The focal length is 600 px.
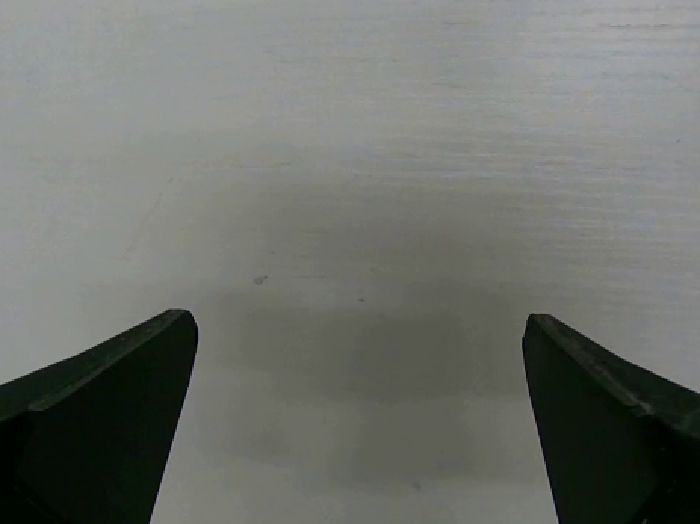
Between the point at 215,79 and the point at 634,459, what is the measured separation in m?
0.17

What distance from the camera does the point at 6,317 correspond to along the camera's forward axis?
0.827 ft

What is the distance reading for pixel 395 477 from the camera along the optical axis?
0.24m

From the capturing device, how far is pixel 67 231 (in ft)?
0.76

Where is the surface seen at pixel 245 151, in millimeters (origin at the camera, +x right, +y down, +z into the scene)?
(-36, -39, 209)

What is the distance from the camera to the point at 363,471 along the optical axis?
0.801 ft

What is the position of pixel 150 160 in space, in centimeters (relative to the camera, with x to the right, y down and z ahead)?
(-7.2, -3.7, 21.7)

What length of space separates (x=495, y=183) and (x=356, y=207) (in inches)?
1.90

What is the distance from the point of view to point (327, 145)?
0.20 meters

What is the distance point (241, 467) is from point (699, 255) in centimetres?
19.6

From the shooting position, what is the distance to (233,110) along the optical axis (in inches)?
8.07

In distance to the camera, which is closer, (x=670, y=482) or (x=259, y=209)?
(x=670, y=482)

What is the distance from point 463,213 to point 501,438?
3.59 inches

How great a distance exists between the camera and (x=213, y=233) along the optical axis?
221mm

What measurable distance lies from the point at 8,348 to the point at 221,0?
6.76 inches

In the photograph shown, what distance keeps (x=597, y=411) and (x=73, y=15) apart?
204 mm

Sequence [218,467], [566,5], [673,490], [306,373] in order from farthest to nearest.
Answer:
1. [218,467]
2. [306,373]
3. [566,5]
4. [673,490]

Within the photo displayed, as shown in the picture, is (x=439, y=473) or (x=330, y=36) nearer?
(x=330, y=36)

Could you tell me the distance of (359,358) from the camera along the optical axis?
0.23 m

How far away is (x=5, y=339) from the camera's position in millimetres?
256

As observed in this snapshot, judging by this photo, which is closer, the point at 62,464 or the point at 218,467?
the point at 62,464

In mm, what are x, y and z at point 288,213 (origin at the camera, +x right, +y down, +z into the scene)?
(-22, -17, 213)

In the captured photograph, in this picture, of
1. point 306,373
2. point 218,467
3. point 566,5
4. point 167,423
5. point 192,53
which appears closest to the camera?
point 167,423
